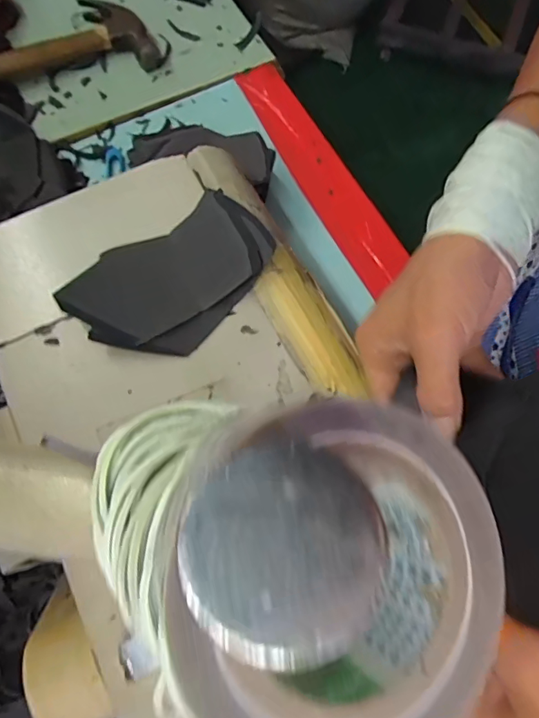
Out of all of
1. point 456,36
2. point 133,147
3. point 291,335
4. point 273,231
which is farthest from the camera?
point 456,36

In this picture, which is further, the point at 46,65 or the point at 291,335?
the point at 46,65

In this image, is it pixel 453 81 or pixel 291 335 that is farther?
pixel 453 81

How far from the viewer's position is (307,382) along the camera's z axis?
0.980 ft

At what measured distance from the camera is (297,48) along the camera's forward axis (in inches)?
63.36

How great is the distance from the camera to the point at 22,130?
0.519m

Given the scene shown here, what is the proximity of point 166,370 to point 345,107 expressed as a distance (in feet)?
4.893

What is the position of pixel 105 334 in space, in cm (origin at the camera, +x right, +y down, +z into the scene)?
(-10.3, -1.6, 29.8)

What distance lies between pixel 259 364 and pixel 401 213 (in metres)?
1.187

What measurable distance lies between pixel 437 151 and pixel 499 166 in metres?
1.320

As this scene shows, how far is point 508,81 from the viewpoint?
139.6 cm

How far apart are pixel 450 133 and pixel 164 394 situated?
1449mm

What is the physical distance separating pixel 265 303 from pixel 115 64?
1.525 ft

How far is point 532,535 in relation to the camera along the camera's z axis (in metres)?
0.232

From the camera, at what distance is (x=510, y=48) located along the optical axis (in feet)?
4.657

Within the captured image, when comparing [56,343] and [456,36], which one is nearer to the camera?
[56,343]

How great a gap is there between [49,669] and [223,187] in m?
0.316

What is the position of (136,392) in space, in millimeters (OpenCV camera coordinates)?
(-84, 21, 299)

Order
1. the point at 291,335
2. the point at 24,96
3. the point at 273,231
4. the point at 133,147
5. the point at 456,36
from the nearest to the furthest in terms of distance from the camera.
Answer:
1. the point at 291,335
2. the point at 273,231
3. the point at 133,147
4. the point at 24,96
5. the point at 456,36

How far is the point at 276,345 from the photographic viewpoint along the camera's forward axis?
0.307 metres

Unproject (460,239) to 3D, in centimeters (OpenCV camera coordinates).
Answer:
(9.9, -6.2, 24.6)

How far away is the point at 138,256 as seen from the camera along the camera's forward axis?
0.328 metres

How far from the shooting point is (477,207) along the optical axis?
24.7 cm
